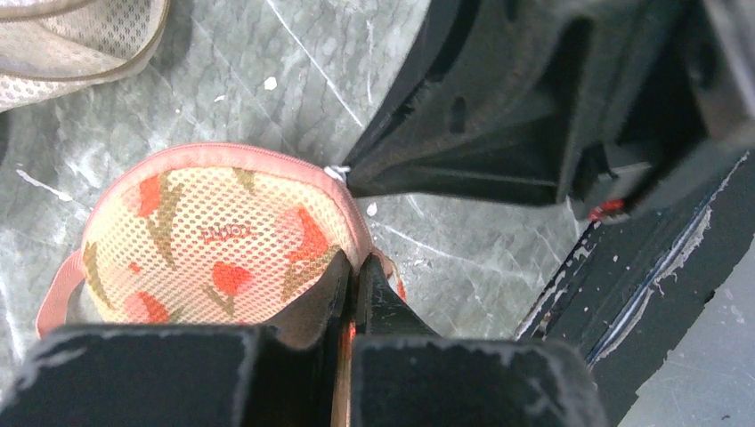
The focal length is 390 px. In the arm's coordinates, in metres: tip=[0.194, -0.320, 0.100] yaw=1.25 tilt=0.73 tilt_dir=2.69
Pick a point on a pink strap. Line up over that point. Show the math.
Pink strap: at (69, 277)
Going straight down, the gripper lands at: (350, 219)
Offset right in the picture ~ -0.162 m
Offset up in the picture ~ -0.031 m
Picture right, in the arm's axes = (cos(yaw), sin(yaw)) = (cos(1.25), sin(1.25)) = (0.315, 0.949)
Picture up, in the arm's axes = (-sin(yaw), cos(yaw)) = (-0.949, 0.315)
Move = offset right * picture right + offset up * picture up = -0.162 * (0.315, 0.949) + (-0.031) * (-0.949, 0.315) = (-0.022, -0.164) m
New position = tip + move = (0.194, -0.320) + (-0.022, -0.164) = (0.172, -0.484) m
Distance to move = sqrt((-0.022)**2 + (-0.164)**2) = 0.165 m
Lined up before the move (within 0.02 m)? 0.165 >= 0.02, so no
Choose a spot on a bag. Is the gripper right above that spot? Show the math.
Bag: at (221, 226)
Going straight down, the gripper lands at: (350, 219)
Offset right in the picture ~ -0.055 m
Offset up in the picture ~ 0.012 m
Picture right, in the arm's axes = (cos(yaw), sin(yaw)) = (cos(1.25), sin(1.25)) = (0.315, 0.949)
Picture up, in the arm's axes = (-sin(yaw), cos(yaw)) = (-0.949, 0.315)
Move = offset right * picture right + offset up * picture up = -0.055 * (0.315, 0.949) + 0.012 * (-0.949, 0.315) = (-0.029, -0.048) m
New position = tip + move = (0.194, -0.320) + (-0.029, -0.048) = (0.165, -0.368) m
Distance to move = sqrt((-0.029)**2 + (-0.048)**2) = 0.056 m
Lined up (within 0.02 m)? 0.056 >= 0.02, so no
